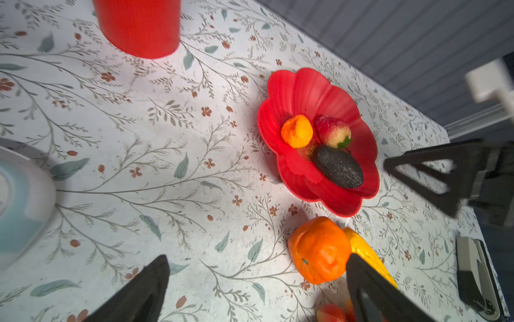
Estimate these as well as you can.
After a left-right flip of the image, is the strawberry near (334, 132) to the left or right of the red pen cup near (140, 25)?
left

With a barrier placed midway between the red pen cup near (140, 25) and the strawberry near (334, 132), which side of it in the image, left or right, would the arm reach to grab the red pen cup near (140, 25)?
left

